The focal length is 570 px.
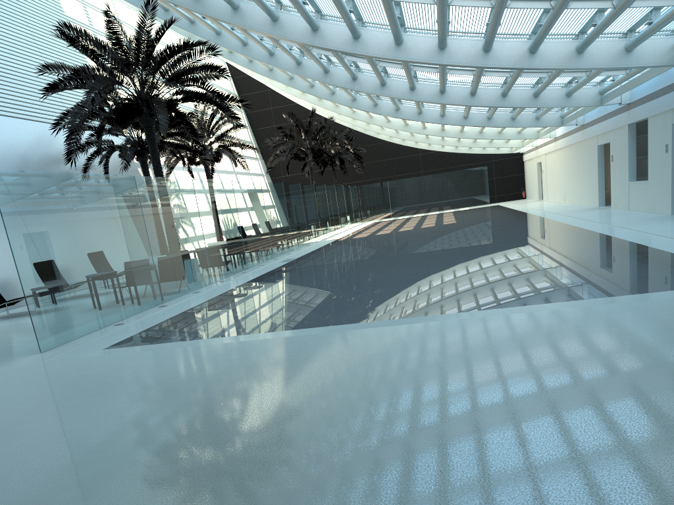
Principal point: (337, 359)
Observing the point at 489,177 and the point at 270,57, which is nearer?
the point at 270,57

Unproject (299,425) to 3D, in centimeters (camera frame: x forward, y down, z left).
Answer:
(416, 48, 27)

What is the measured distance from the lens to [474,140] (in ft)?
112

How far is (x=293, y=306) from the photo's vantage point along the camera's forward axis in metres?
9.70

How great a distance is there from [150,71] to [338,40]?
4709 millimetres

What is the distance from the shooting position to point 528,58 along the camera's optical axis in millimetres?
12277

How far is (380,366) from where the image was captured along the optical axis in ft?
17.5

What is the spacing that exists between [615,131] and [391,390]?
1877 centimetres

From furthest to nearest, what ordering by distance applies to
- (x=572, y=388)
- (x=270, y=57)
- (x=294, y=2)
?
(x=270, y=57)
(x=294, y=2)
(x=572, y=388)

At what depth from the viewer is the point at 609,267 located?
8.95 meters

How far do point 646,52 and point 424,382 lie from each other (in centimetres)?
1125

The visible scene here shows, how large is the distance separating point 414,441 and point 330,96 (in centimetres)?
2402

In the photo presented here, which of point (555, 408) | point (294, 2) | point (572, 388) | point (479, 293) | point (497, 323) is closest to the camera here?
point (555, 408)

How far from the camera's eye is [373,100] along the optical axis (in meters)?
23.1

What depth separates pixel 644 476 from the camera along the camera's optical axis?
9.27ft

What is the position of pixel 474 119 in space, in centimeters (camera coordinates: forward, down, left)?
(2382, -996, -570)

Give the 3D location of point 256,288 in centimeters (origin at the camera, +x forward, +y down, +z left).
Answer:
(1297, -160, 182)

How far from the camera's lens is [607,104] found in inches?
691

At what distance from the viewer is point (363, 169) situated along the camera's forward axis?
4311cm

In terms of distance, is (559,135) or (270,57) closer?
(270,57)

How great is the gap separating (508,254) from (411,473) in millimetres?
10228

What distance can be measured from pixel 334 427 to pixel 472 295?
16.3 ft

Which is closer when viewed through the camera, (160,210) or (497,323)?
(497,323)
